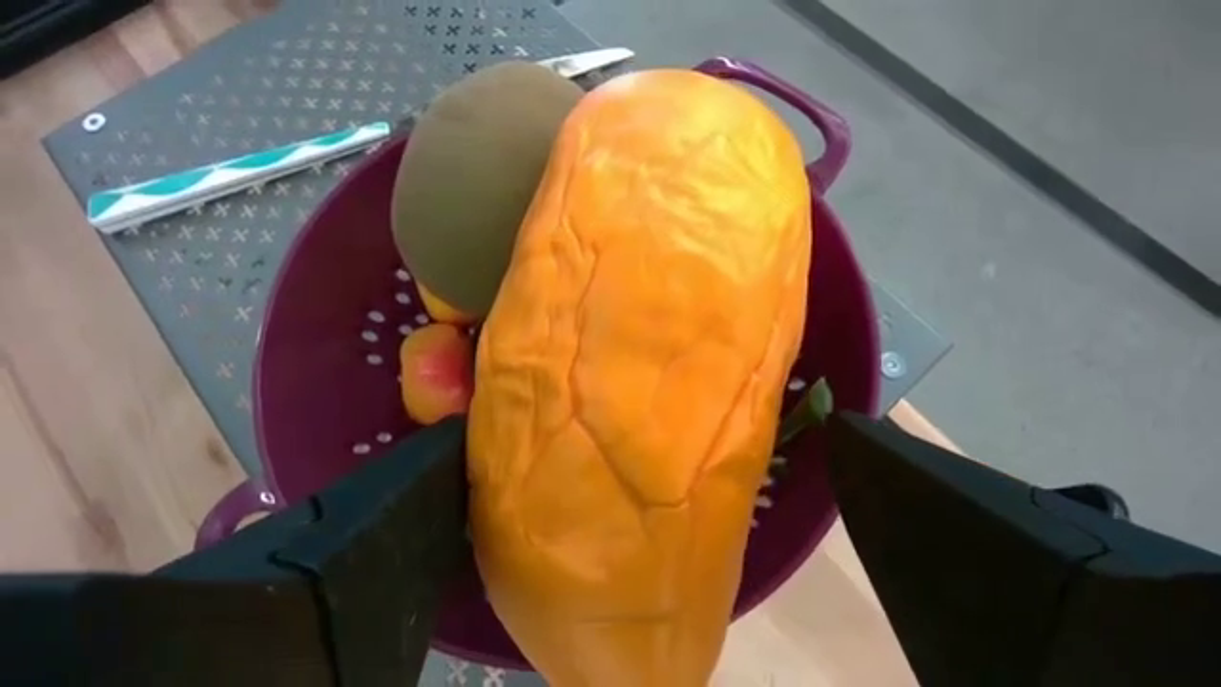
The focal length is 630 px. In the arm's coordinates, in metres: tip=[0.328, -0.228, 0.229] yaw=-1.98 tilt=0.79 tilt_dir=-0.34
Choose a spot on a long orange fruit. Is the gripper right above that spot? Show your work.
Long orange fruit: at (638, 361)
Going straight down, the gripper lands at: (665, 446)
Offset right in the image ≈ -0.004 m
Offset up in the image ≈ 0.005 m
Image right, in the arm's axes = (cos(yaw), sin(yaw)) = (cos(-1.98), sin(-1.98)) = (-0.398, -0.917)
Image up, in the arm's axes = (-sin(yaw), cos(yaw)) = (0.917, -0.398)
Move = offset right · image right + offset up · image up = -0.004 · (-0.398, -0.917) + 0.005 · (0.917, -0.398) = (0.006, 0.002) m
New position = tip + move = (0.328, -0.228) + (0.006, 0.002) = (0.334, -0.226) m
Length of the move = √(0.006² + 0.002²) = 0.006 m
Lined up (within 0.02 m)? 0.006 < 0.02, so yes
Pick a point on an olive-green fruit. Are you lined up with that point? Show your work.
Olive-green fruit: at (468, 172)
Going straight down, the gripper lands at: (665, 446)
Offset right in the image ≈ -0.041 m
Offset up in the image ≈ 0.061 m
Image right, in the arm's axes = (cos(yaw), sin(yaw)) = (cos(-1.98), sin(-1.98)) = (-0.398, -0.917)
Image up, in the arm's axes = (-sin(yaw), cos(yaw)) = (0.917, -0.398)
Move = offset right · image right + offset up · image up = -0.041 · (-0.398, -0.917) + 0.061 · (0.917, -0.398) = (0.072, 0.013) m
New position = tip + move = (0.328, -0.228) + (0.072, 0.013) = (0.400, -0.215) m
Length of the move = √(0.072² + 0.013²) = 0.073 m
Lined up (within 0.02 m)? 0.073 ≥ 0.02, so no
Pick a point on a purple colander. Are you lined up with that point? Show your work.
Purple colander: at (308, 361)
Going straight down, the gripper lands at: (665, 446)
Offset right in the image ≈ -0.092 m
Offset up in the image ≈ 0.033 m
Image right, in the arm's axes = (cos(yaw), sin(yaw)) = (cos(-1.98), sin(-1.98)) = (-0.398, -0.917)
Image up, in the arm's axes = (-sin(yaw), cos(yaw)) = (0.917, -0.398)
Move = offset right · image right + offset up · image up = -0.092 · (-0.398, -0.917) + 0.033 · (0.917, -0.398) = (0.067, 0.071) m
New position = tip + move = (0.328, -0.228) + (0.067, 0.071) = (0.395, -0.157) m
Length of the move = √(0.067² + 0.071²) = 0.098 m
Lined up (within 0.02 m)? 0.098 ≥ 0.02, so no
